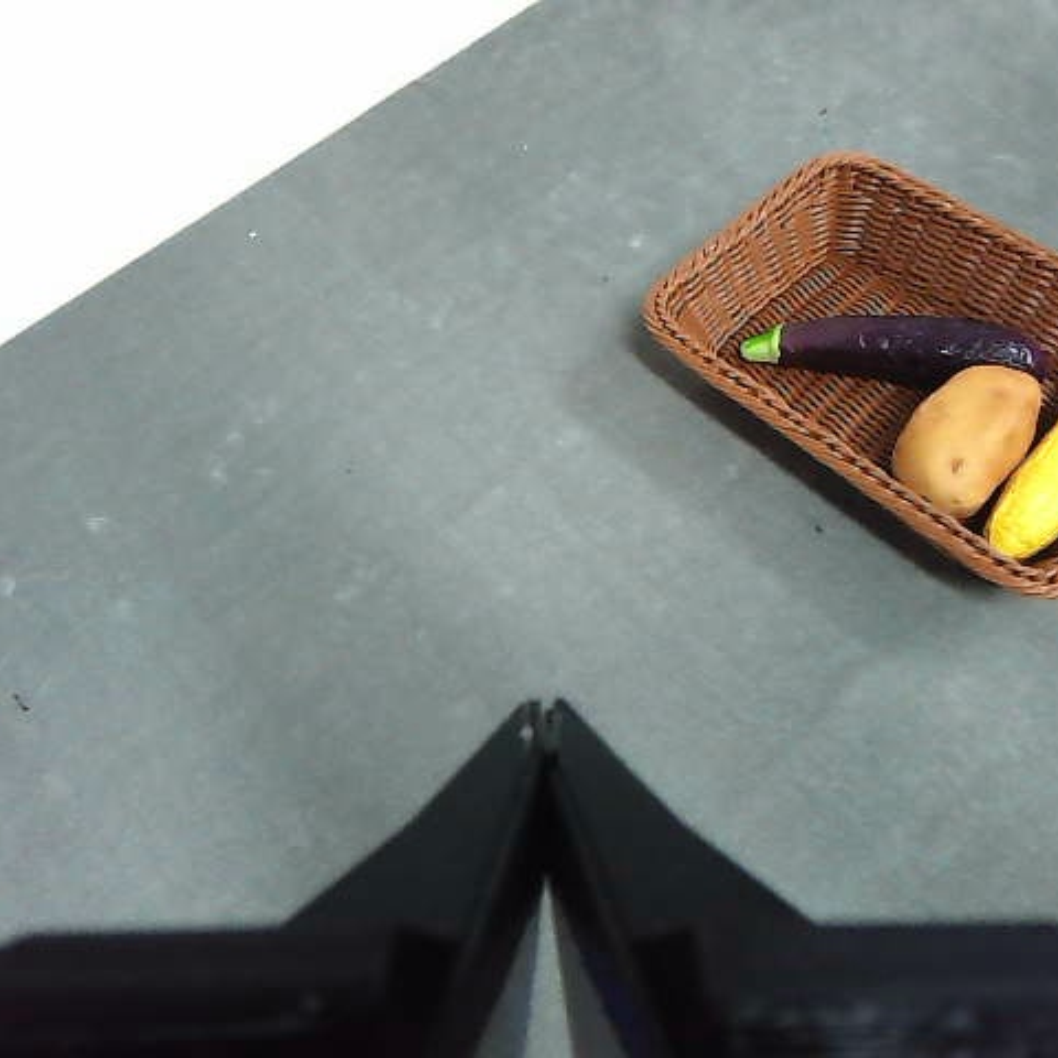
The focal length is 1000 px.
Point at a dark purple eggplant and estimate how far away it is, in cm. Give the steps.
Position in the image: (915, 351)
Opposite edges: (894, 316), (894, 380)
Span in the image = 380 − 316 = 64 px
Actual span ≈ 3.8 cm
Distance = focal length × actual span ÷ span in the image = 1000 × 3.8 ÷ 64 = 59.4 cm
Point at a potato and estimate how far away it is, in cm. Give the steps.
Position in the image: (964, 439)
Opposite edges: (923, 495), (1016, 371)
Span in the image = √((1016 − 923)² + (495 − 371)²) = 155 px
Actual span ≈ 8.6 cm
Distance = focal length × actual span ÷ span in the image = 1000 × 8.6 ÷ 155 = 55.5 cm
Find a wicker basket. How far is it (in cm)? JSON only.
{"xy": [847, 236], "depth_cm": 67.5}
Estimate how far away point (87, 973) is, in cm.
5.4
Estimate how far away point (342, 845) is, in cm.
52.5
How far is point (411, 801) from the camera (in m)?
0.53
